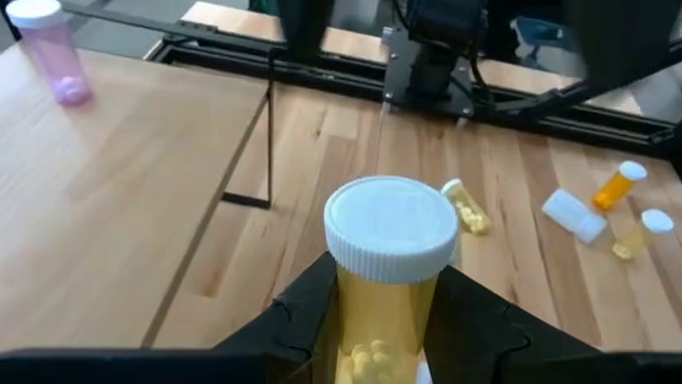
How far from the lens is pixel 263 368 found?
0.113ft

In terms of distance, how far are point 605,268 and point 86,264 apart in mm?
470

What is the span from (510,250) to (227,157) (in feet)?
1.027

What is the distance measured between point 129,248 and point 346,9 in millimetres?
2663

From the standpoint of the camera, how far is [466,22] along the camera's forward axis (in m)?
0.464

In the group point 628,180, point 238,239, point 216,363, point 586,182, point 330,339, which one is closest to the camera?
point 216,363

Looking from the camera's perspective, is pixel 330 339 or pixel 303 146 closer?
pixel 330 339

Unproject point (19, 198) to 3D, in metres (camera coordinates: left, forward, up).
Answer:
(0.176, 0.219, -0.003)

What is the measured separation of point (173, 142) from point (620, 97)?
27.50 inches

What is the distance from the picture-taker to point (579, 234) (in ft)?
1.432

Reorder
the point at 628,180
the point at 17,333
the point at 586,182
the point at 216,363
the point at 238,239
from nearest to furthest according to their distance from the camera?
the point at 216,363 → the point at 17,333 → the point at 238,239 → the point at 628,180 → the point at 586,182

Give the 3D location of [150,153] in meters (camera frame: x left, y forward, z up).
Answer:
(0.120, 0.252, 0.024)

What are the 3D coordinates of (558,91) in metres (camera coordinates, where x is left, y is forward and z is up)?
(-0.287, 0.518, 0.132)

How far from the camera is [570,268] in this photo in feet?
1.355

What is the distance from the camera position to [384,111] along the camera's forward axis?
1.822 ft

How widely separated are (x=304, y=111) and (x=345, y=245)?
47.6 cm

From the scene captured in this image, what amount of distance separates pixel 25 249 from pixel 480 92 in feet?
1.757

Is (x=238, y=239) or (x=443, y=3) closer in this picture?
(x=238, y=239)

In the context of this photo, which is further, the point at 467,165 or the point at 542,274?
the point at 467,165

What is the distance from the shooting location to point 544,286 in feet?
1.292

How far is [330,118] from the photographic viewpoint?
53.2cm

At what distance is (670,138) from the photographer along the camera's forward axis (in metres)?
0.539

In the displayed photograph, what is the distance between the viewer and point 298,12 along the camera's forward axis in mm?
106
